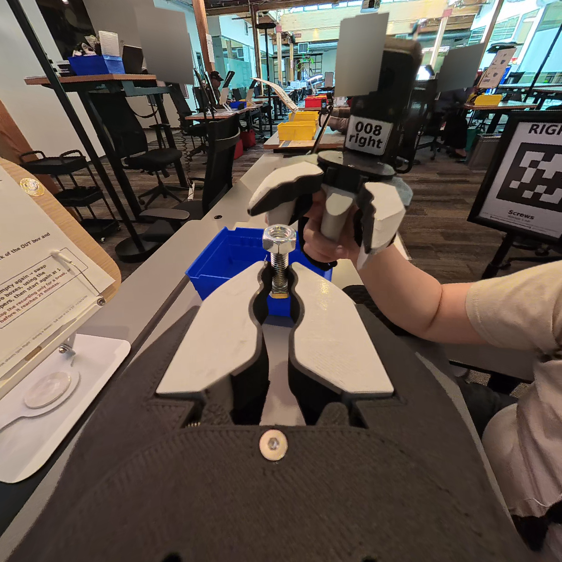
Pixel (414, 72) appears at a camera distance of 17.5 centimetres.
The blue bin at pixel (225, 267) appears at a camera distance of 64.3 centimetres.
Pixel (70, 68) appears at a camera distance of 173.8 centimetres.
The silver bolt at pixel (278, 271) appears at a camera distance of 13.1 centimetres.
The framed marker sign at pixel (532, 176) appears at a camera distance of 63.1 centimetres.
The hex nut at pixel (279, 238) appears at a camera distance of 11.6 centimetres.
